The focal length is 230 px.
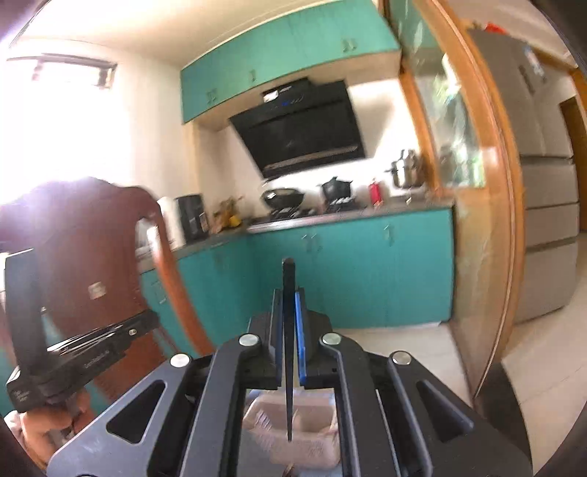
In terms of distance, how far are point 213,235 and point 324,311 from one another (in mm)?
838

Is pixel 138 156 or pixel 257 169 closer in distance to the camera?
pixel 138 156

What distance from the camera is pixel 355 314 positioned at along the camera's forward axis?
1.335 metres

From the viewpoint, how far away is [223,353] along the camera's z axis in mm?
70

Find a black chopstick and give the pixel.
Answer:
(289, 349)

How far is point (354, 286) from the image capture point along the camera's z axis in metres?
1.302

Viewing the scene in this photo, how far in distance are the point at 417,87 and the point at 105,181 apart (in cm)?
170.6

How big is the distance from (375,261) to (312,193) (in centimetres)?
81.5

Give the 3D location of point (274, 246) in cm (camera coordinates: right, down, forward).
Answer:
(-10.1, 5.0, 143.5)

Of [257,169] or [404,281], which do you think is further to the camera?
[257,169]

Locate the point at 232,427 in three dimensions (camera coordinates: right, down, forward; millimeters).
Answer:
(-15, 49, 42)

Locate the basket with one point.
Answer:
[316,451]

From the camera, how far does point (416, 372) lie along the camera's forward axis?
5.6 cm

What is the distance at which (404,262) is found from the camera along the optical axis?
1.163 meters

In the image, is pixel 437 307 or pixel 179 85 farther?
pixel 179 85

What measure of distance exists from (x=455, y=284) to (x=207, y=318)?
55.59 inches

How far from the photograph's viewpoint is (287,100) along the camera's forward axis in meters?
1.341

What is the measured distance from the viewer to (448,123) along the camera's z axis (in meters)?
0.825

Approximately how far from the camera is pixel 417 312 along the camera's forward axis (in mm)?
1187
